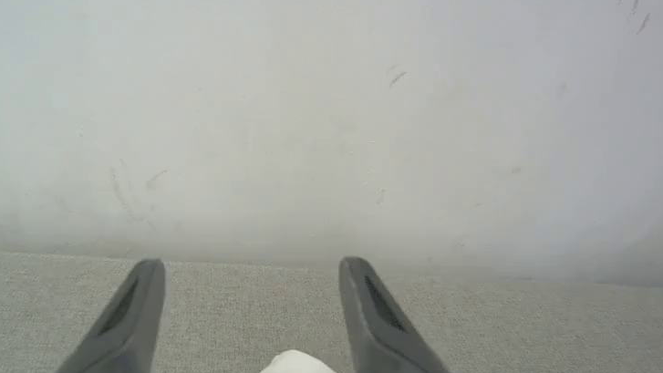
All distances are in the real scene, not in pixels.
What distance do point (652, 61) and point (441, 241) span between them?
255 mm

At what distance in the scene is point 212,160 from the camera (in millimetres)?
428

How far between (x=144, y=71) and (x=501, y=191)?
1.212 feet

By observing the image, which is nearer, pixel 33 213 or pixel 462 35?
pixel 462 35

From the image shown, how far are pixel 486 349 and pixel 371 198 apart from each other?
18.9cm

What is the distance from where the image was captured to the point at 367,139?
431 millimetres

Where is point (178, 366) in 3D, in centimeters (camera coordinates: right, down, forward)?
(-9.8, 11.6, 27.5)

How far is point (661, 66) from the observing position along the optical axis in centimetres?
41.3

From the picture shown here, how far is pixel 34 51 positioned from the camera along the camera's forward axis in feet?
1.102

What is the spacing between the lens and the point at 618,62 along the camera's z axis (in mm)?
405

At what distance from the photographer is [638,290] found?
445 millimetres

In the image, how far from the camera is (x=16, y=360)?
252mm

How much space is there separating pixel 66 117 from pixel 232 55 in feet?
0.541

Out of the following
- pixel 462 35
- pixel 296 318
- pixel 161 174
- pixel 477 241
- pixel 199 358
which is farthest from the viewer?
pixel 477 241

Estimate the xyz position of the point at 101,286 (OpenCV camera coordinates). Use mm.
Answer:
(-171, 75, 314)

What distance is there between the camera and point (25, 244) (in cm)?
47.5

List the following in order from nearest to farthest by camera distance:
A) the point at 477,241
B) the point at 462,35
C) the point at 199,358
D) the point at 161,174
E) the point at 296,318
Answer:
the point at 199,358 < the point at 296,318 < the point at 462,35 < the point at 161,174 < the point at 477,241

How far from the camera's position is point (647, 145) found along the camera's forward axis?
1.551 feet

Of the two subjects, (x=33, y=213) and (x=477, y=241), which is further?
(x=477, y=241)

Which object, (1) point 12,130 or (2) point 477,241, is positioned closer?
(1) point 12,130

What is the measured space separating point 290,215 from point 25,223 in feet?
0.973

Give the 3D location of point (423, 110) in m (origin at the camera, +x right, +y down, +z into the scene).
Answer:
(0.079, -0.066, 0.415)

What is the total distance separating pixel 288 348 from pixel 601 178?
37.9 centimetres
